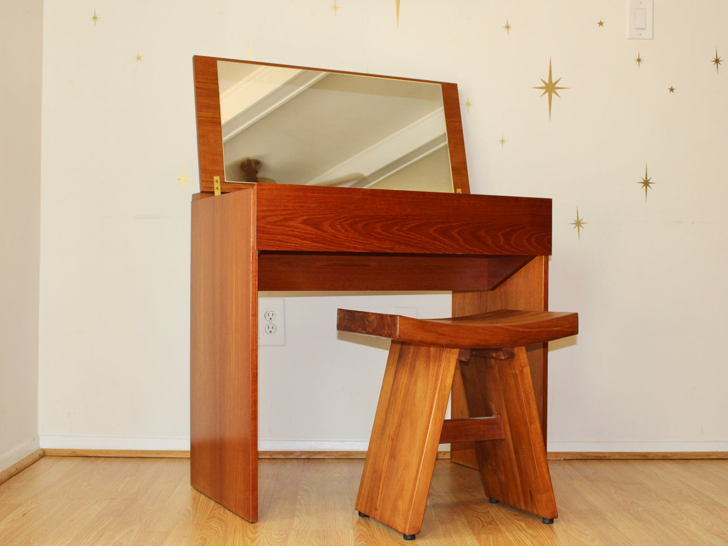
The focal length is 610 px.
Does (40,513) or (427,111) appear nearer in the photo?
(40,513)

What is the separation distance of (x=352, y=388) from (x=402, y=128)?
27.2 inches

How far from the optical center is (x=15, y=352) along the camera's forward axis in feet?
4.73

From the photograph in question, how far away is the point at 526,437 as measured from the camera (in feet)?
3.84

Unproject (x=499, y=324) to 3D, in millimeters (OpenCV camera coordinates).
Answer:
(244, 93, 1102)

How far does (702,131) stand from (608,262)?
1.47ft

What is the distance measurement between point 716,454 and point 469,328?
3.45 feet

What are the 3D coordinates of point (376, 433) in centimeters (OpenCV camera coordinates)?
(2, 31, 119)

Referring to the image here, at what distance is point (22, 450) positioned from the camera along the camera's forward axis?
146 cm

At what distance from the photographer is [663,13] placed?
167cm

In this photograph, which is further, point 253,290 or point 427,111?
point 427,111

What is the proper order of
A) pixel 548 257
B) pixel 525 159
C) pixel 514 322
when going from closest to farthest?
pixel 514 322 < pixel 548 257 < pixel 525 159

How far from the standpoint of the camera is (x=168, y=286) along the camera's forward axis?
5.17 feet

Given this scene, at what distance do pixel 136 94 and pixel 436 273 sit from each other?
35.5 inches

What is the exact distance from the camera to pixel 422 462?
1070mm

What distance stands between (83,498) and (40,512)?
0.30 ft

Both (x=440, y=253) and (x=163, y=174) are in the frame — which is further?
(x=163, y=174)

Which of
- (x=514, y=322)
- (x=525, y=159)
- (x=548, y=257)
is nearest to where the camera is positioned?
(x=514, y=322)

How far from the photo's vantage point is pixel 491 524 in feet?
3.80

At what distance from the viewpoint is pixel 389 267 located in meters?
1.53

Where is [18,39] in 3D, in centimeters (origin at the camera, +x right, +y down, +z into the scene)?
(-83, -56, 144)

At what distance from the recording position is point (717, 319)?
1679 millimetres

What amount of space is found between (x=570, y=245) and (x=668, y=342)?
0.38 meters
